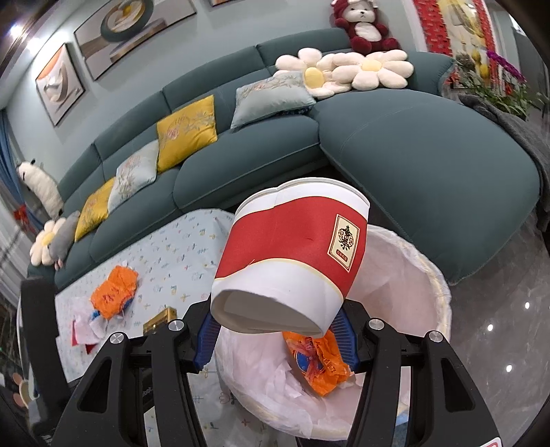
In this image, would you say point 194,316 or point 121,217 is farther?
point 121,217

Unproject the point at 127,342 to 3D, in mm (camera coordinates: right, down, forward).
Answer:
(-58, 43, 59)

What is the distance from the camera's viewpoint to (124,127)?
1.12 metres

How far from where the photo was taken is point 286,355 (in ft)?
1.10

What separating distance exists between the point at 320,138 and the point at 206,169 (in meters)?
0.49

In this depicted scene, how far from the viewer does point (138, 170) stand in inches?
38.60

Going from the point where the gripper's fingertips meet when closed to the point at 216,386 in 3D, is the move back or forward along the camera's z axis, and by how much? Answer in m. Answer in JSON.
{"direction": "forward", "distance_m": 0.060}

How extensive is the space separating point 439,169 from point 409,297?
324 millimetres

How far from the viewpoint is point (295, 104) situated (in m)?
0.86

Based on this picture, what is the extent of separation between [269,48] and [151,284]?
59.53 inches

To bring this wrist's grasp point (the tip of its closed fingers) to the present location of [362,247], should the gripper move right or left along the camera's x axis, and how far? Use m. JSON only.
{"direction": "right", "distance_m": 0.039}

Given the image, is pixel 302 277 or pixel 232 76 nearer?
pixel 302 277

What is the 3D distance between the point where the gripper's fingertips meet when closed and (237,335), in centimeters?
13.5

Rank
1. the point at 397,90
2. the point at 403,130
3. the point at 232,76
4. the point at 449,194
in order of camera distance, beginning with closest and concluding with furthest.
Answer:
the point at 449,194
the point at 403,130
the point at 397,90
the point at 232,76

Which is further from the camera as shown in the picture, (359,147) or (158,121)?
(158,121)

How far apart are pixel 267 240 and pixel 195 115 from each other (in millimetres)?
1216

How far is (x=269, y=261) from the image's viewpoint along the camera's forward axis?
82mm

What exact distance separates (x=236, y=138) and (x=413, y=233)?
2.692 ft

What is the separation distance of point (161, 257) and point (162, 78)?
1.46 m

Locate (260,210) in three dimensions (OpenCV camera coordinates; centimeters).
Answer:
(-0.8, -1.1, 10.6)

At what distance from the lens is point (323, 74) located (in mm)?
1051

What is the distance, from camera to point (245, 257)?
0.09 metres

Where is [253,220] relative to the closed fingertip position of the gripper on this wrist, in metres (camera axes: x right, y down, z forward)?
(-0.012, -0.042, -0.026)

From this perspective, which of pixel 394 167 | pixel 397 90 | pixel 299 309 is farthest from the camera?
pixel 397 90

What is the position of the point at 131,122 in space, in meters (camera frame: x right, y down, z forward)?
(-1.044, -0.782, 1.119)

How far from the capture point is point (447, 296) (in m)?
0.15

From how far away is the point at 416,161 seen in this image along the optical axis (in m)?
0.40
